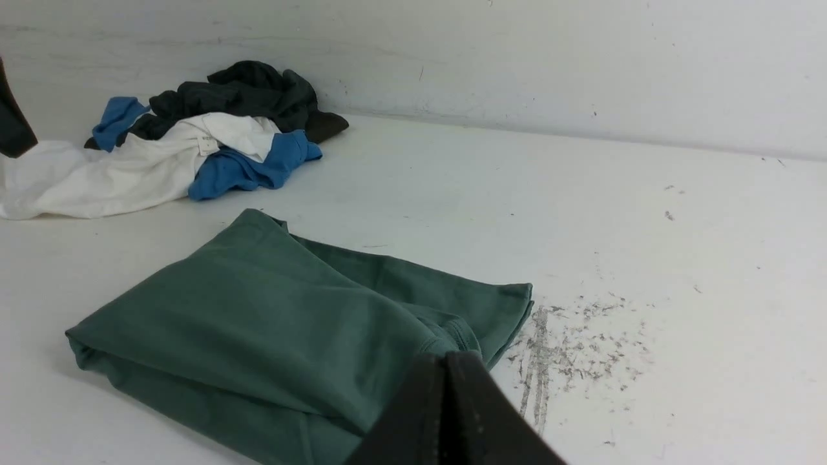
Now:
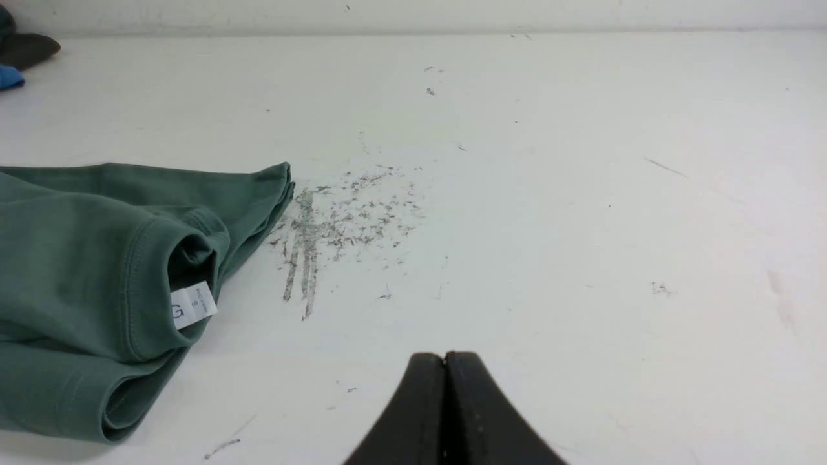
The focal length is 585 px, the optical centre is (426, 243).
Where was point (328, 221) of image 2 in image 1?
[560, 347]
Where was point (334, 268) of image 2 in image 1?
[563, 400]
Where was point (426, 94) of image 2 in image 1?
[664, 218]
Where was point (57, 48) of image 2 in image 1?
[346, 125]
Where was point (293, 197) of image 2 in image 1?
[530, 314]
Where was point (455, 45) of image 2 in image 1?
[700, 163]
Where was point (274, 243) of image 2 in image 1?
[511, 358]
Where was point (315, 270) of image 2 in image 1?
[546, 397]
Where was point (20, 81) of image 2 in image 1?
[319, 156]
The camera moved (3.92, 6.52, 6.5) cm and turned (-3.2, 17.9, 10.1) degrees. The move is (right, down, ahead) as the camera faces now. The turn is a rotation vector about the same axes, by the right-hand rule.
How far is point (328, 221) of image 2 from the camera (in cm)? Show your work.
Match in image 1: (560, 347)
Lens distortion: small
Without the rotation = (560, 347) rotated by (3.2, -17.9, -10.1) degrees = (388, 303)
Parallax in y = 303 - 221 = 82 px
Pixels from centre = 303 - 243 = 60 px
Depth = (focal length * move down - pixels from centre * move ahead) / parallax = (585 * 6.52 - 60 * 6.5) / 82 = (3814.2 - 390) / 82 = 3424.2 / 82 = 41.8 cm
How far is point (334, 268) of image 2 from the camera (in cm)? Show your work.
Match in image 1: (563, 400)
Lens distortion: small
Without the rotation = (563, 400) rotated by (3.2, -17.9, -10.1) degrees = (400, 352)
Parallax in y = 352 - 268 = 84 px
Pixels from centre = 352 - 243 = 109 px
Depth = (focal length * move down - pixels from centre * move ahead) / parallax = (585 * 6.52 - 109 * 6.5) / 84 = (3814.2 - 708.5) / 84 = 3105.7 / 84 = 37.0 cm
